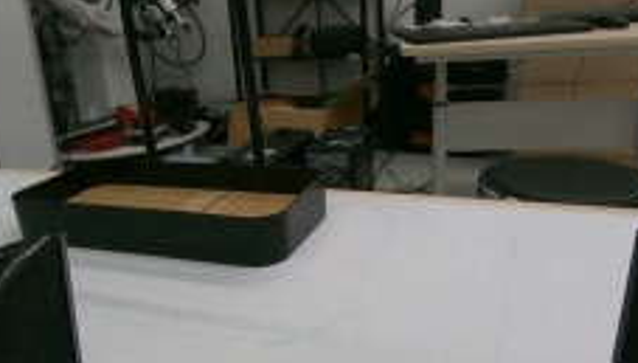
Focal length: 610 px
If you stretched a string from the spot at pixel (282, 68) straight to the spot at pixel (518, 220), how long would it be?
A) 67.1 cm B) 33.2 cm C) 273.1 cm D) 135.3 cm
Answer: C
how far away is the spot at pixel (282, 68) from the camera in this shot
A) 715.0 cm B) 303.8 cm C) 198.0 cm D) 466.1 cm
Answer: B
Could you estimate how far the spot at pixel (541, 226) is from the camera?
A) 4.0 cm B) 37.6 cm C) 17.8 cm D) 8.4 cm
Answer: B
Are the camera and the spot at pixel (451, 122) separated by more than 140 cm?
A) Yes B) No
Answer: A
